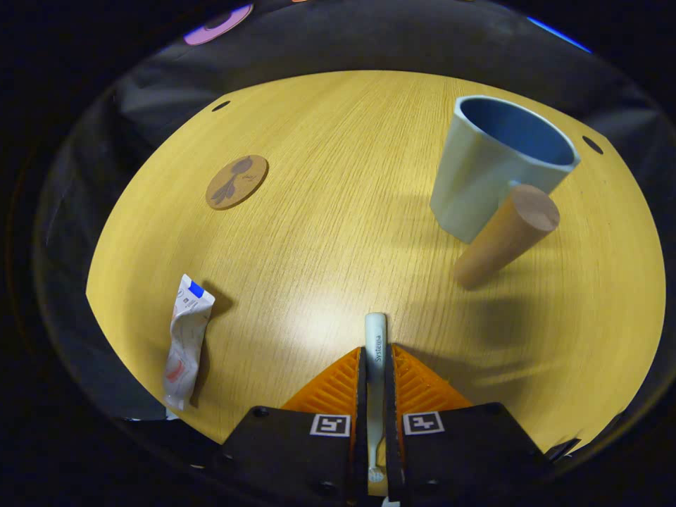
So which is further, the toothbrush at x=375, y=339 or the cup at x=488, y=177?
The toothbrush
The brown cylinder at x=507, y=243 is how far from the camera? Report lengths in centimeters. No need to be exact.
Roughly 7 cm
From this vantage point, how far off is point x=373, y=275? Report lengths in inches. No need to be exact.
Roughly 6 in
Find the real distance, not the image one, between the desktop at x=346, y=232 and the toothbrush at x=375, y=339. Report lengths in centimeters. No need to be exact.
Roughly 9 cm
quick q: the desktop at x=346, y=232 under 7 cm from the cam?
No
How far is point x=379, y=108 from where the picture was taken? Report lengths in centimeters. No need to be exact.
Roughly 23 cm
